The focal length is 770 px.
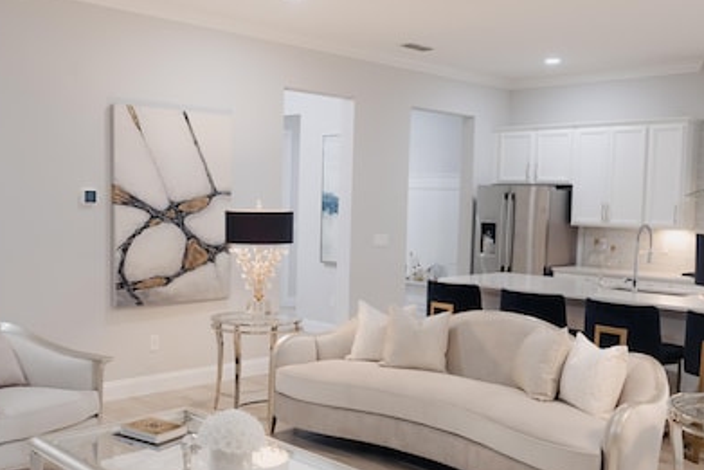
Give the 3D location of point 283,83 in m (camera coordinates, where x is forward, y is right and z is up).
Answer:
(6.48, -0.57, 1.26)

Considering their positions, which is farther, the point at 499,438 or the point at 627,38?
the point at 627,38

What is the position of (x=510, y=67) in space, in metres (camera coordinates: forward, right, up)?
(7.91, 1.61, 1.70)

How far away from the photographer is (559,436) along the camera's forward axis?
352 cm

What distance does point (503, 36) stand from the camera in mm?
6477

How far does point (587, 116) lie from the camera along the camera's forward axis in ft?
26.8

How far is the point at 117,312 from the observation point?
18.3 feet

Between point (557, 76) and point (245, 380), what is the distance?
466 cm

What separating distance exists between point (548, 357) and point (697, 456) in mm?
1368

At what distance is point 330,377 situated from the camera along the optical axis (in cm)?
460

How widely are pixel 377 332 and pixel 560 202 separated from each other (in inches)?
150

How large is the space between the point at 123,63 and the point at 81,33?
1.13 feet

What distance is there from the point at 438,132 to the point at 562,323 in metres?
4.29

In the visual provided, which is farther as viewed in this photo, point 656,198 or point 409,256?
point 409,256

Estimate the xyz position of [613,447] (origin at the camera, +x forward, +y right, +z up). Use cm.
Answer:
(330, 113, -92)

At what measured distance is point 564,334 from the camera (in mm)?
4135

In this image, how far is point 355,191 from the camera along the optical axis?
23.6ft

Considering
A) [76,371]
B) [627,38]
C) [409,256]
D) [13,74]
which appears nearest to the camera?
[76,371]

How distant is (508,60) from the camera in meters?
7.51

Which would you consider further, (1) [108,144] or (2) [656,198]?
(2) [656,198]

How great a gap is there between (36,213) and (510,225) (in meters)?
4.71

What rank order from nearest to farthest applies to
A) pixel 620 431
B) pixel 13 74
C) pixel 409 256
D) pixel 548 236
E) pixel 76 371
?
1. pixel 620 431
2. pixel 76 371
3. pixel 13 74
4. pixel 548 236
5. pixel 409 256

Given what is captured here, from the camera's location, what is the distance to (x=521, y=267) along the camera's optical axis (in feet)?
25.8
